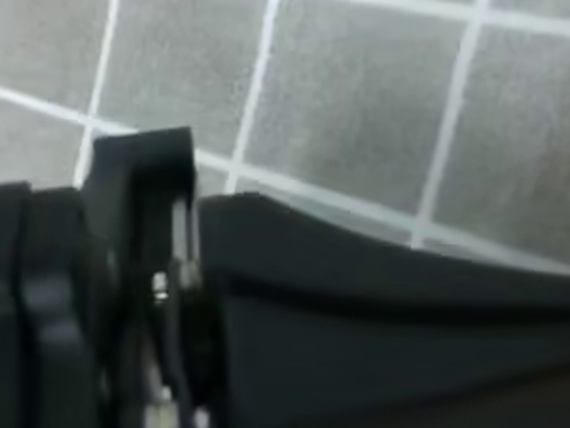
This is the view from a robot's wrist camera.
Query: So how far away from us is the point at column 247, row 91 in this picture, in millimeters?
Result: Its depth is about 236 mm.
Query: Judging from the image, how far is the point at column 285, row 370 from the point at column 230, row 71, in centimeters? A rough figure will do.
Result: Roughly 12 cm.
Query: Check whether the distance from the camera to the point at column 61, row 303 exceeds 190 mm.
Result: No.
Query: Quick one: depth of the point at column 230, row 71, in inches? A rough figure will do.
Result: 9 in or so.
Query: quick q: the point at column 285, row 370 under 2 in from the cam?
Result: No.
